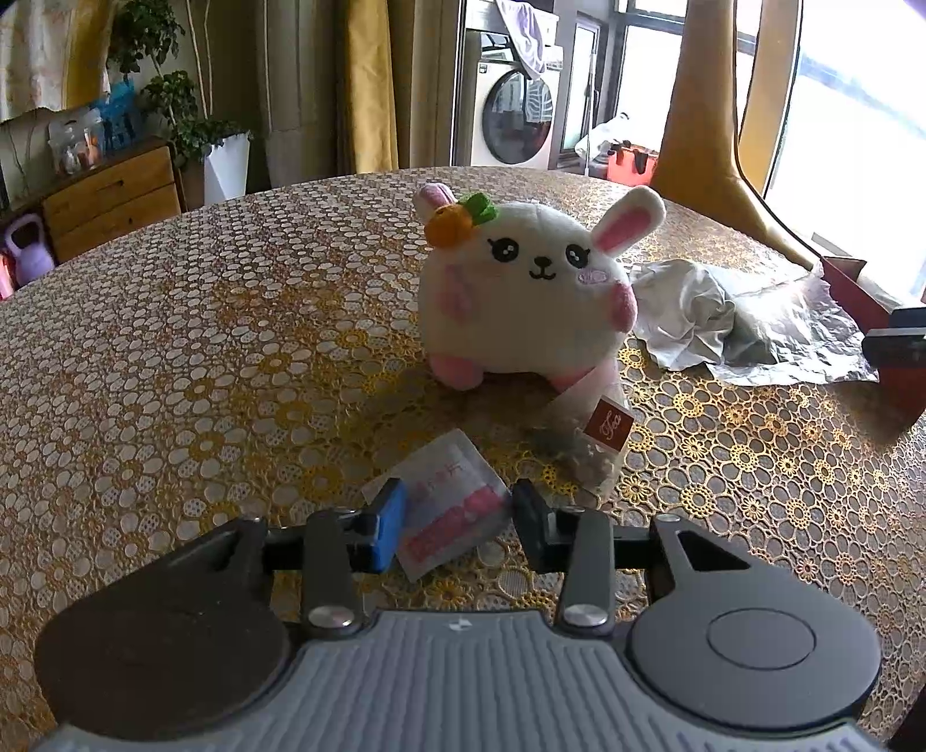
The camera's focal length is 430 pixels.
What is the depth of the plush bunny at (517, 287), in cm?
20.2
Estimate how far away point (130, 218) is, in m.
1.088
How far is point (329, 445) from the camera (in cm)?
19.7
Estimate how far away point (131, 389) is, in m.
0.213
